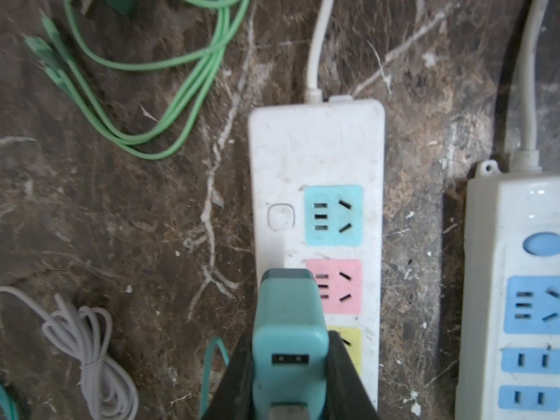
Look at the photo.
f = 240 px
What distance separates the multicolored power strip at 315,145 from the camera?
The multicolored power strip at 315,145 sits about 13.4 centimetres away.
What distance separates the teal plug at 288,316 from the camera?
The teal plug at 288,316 sits about 8.1 centimetres away.
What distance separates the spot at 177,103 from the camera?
The spot at 177,103 sits about 17.3 centimetres away.
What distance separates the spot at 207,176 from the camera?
The spot at 207,176 sits about 18.0 centimetres away.
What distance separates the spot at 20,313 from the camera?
The spot at 20,313 sits about 23.1 centimetres away.
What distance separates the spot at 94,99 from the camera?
The spot at 94,99 sits about 17.8 centimetres away.
